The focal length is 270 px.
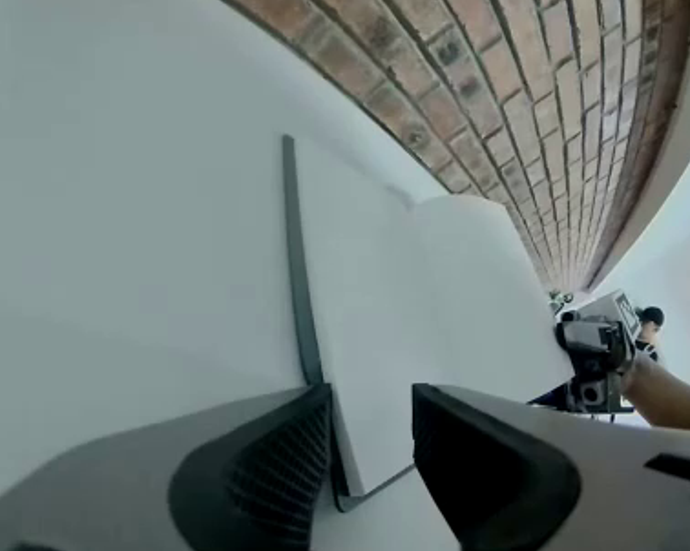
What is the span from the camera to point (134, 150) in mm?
102

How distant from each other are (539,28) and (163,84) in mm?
481

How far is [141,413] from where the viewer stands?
78 mm

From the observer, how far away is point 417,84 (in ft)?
1.102

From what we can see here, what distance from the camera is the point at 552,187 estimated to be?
66.2cm

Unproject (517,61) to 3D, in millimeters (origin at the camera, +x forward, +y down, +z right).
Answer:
(305, -332, 266)

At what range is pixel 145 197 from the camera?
10.2 centimetres

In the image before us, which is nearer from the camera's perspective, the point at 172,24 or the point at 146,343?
the point at 146,343

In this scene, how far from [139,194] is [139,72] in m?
0.083

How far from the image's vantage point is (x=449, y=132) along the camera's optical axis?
16.85 inches

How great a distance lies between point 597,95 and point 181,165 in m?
0.729

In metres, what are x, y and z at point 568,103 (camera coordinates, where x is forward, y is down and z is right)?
(0.385, -0.340, 0.446)

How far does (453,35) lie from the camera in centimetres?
26.8

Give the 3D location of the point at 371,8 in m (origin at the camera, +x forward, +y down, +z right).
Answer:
(0.231, -0.306, 0.024)

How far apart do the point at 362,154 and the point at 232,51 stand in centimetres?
17.4

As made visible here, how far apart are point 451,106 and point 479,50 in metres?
0.102

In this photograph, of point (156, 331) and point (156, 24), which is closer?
point (156, 331)

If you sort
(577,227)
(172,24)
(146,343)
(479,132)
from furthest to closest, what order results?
(577,227) > (479,132) > (172,24) > (146,343)

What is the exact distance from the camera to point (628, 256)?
4.604 feet

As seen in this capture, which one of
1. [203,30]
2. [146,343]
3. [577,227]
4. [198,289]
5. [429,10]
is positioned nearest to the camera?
[146,343]

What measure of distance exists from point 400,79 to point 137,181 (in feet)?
1.195

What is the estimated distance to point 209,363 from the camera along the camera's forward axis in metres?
0.103

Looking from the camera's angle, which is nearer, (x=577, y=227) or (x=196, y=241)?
(x=196, y=241)
